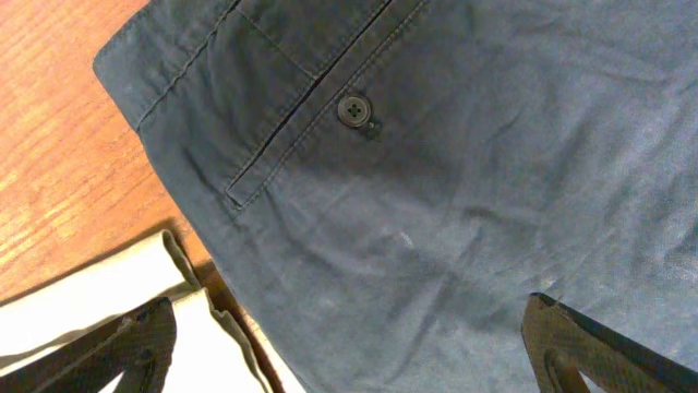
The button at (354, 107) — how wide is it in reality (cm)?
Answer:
It's about 1.5 cm across.
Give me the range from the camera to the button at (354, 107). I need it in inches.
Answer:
Maybe 6.5 in.
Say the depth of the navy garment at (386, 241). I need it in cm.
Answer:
Approximately 16.6 cm.
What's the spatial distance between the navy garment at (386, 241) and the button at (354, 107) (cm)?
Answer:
6.4 cm or so.
